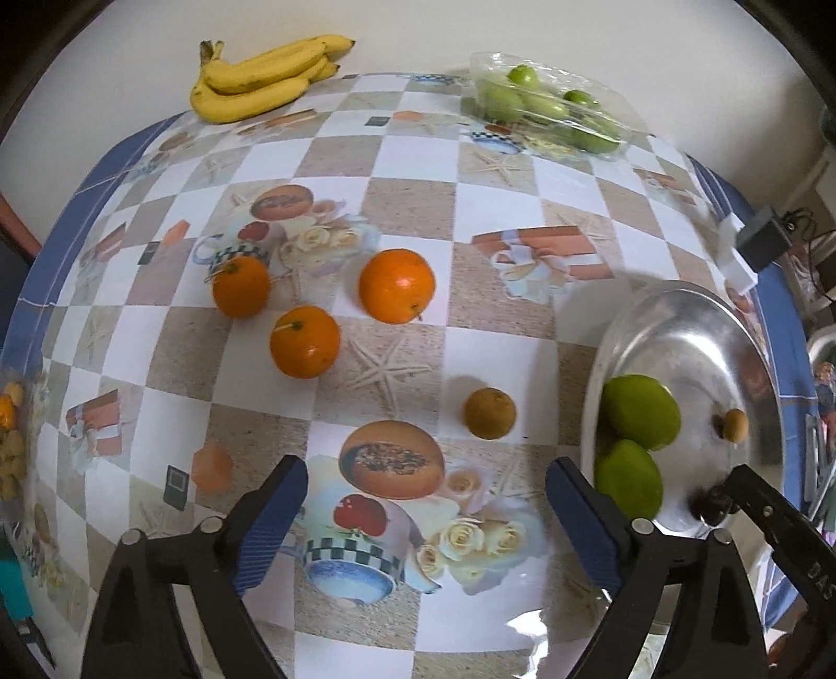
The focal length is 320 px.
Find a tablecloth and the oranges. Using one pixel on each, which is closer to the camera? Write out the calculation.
Tablecloth: pixel (408, 209), depth ≈ 20.3 cm
Oranges: pixel (396, 285), depth ≈ 14.8 cm
Compare the depths: 14.8 < 20.3
Closer to the camera: oranges
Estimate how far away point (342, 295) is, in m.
0.182
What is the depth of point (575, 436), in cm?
16.2
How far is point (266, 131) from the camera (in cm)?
23.9
